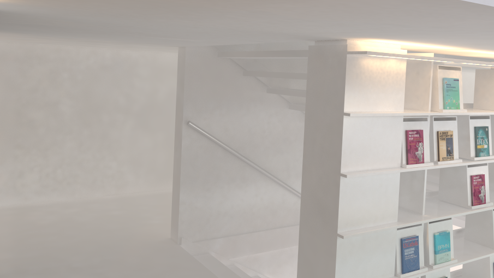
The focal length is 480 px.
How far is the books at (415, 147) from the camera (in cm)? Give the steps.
Edge pixels: (414, 129), (415, 164)
Real size ~ 20.8 cm
Size in pixels = sqrt((415 - 414)**2 + (164 - 129)**2) = 35 px
Distance from the camera = focal length * real size / size in pixels = 480 * 20.8 / 35 = 285.3 cm
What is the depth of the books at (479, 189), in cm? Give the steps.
Edge pixels: (477, 174), (479, 205)
Real size ~ 21.0 cm
Size in pixels = sqrt((479 - 477)**2 + (205 - 174)**2) = 31 px
Distance from the camera = focal length * real size / size in pixels = 480 * 21.0 / 31 = 325.2 cm
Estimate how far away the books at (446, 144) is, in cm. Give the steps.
Edge pixels: (445, 130), (447, 161)
Real size ~ 19.5 cm
Size in pixels = sqrt((447 - 445)**2 + (161 - 130)**2) = 31 px
Distance from the camera = focal length * real size / size in pixels = 480 * 19.5 / 31 = 301.9 cm
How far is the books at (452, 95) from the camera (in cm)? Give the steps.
Edge pixels: (450, 78), (451, 109)
Real size ~ 20.2 cm
Size in pixels = sqrt((451 - 450)**2 + (109 - 78)**2) = 31 px
Distance from the camera = focal length * real size / size in pixels = 480 * 20.2 / 31 = 312.8 cm
